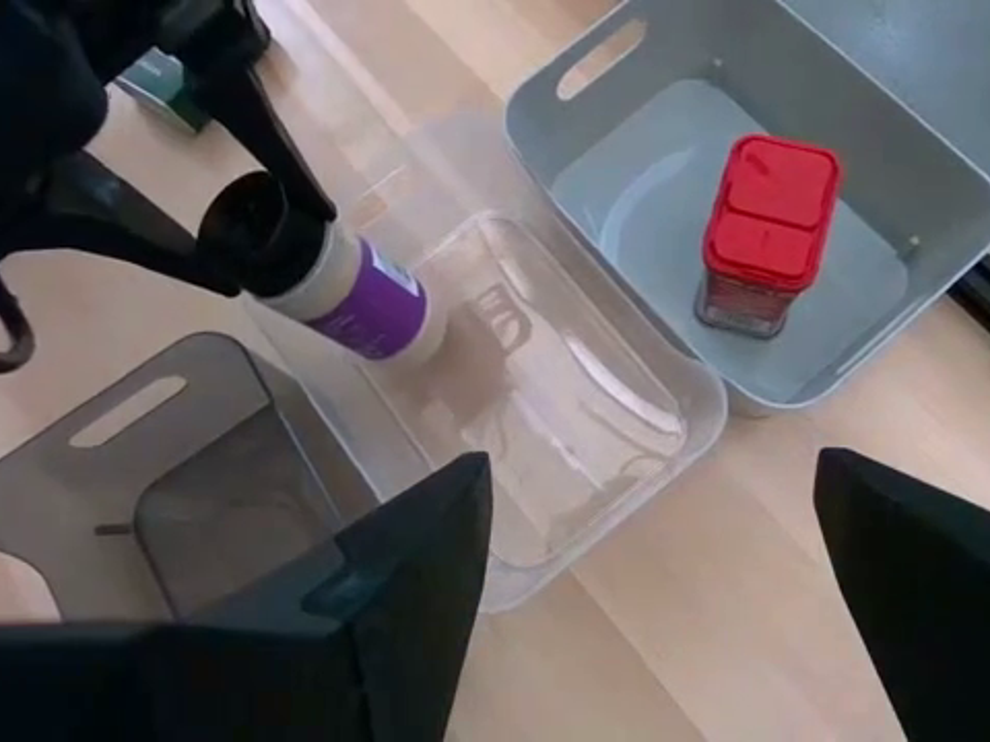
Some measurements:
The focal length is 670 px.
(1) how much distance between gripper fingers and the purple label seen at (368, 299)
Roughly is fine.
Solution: 8 in, roughly.
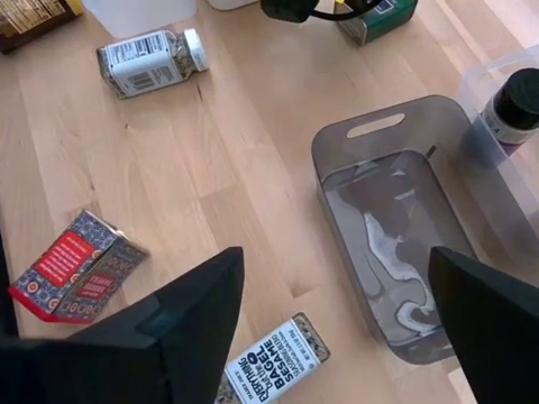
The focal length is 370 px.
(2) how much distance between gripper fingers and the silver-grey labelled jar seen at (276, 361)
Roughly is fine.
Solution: 8 in, roughly.
